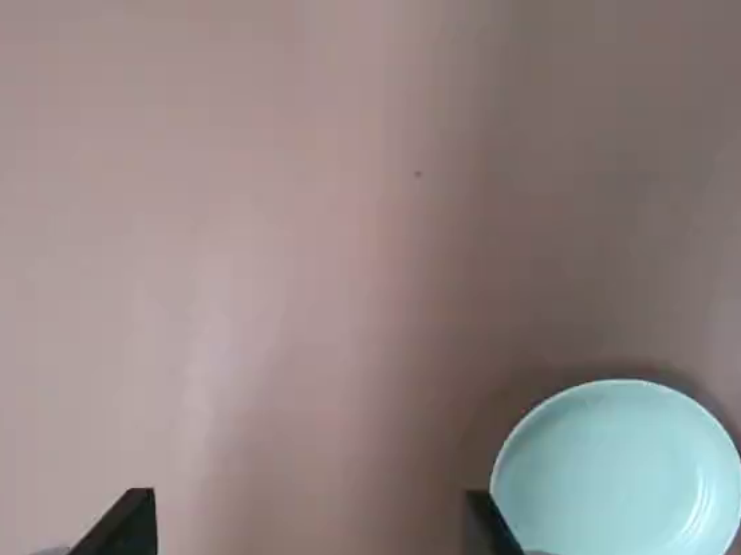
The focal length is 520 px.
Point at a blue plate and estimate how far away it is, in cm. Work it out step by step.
Location: (619, 479)
Endpoints: (518, 424), (730, 542)
Size in the image = sqrt((730 - 518)^2 + (542 - 424)^2) = 243 px
Actual size: about 19.1 cm
Distance from the camera = focal length * actual size / size in the image = 520 * 19.1 / 243 = 40.9 cm
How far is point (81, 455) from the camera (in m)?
0.50
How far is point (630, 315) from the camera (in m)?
0.42
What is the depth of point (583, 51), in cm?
39.2
